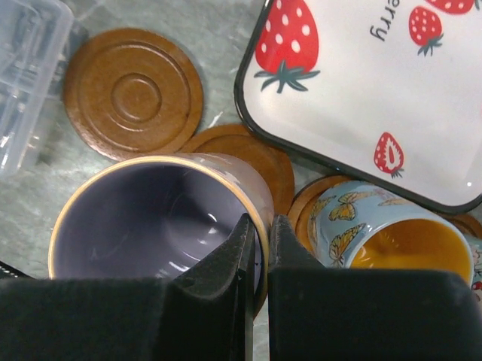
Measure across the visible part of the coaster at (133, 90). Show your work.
Physical size: about 10.9 cm
Opposite edges: (65, 102), (200, 82)
Size in the image = sqrt((200 - 65)^2 + (102 - 82)^2) = 136 px
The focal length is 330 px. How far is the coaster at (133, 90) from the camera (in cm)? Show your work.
Depth = focal length * physical size / size in the image = 330 * 10.9 / 136 = 26.4 cm
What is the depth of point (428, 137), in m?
0.32
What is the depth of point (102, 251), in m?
0.15
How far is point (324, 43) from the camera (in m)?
0.29
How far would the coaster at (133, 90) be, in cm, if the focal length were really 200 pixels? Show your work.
Depth = focal length * physical size / size in the image = 200 * 10.9 / 136 = 16.0 cm
